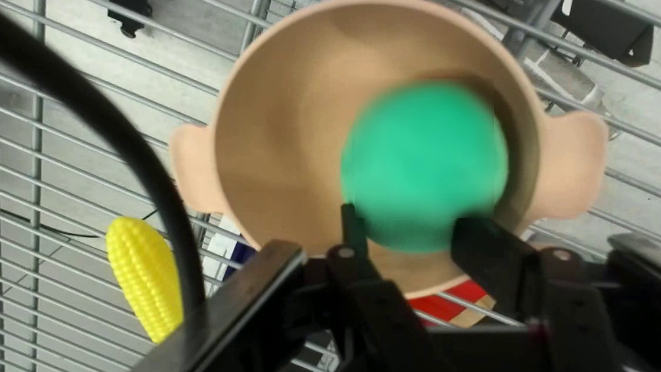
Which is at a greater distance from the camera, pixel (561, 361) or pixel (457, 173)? pixel (457, 173)
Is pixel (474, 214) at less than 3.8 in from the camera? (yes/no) no
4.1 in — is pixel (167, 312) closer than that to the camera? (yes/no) no
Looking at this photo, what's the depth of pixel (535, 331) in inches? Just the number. 3.5
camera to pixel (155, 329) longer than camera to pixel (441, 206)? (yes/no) yes
